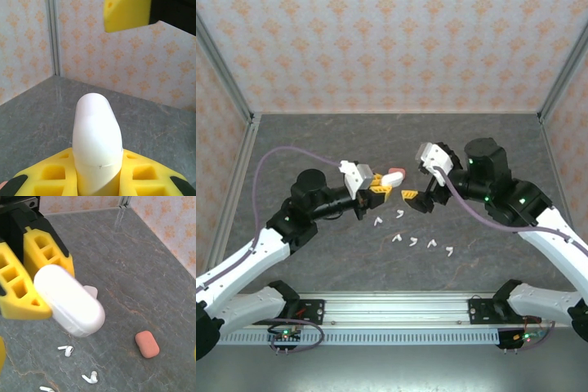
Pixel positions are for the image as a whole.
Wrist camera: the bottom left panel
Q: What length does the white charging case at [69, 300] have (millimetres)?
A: 59 millimetres end to end.
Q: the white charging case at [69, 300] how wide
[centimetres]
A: I'd estimate 3.2 centimetres.
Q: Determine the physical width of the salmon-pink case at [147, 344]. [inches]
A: My estimate is 1.7 inches.
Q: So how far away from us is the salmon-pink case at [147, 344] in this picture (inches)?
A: It's 17.2 inches away.
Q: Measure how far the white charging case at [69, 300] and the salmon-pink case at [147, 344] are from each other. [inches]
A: About 14.3 inches.
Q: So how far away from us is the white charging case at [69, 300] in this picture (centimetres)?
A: It's roughly 13.1 centimetres from the lens.
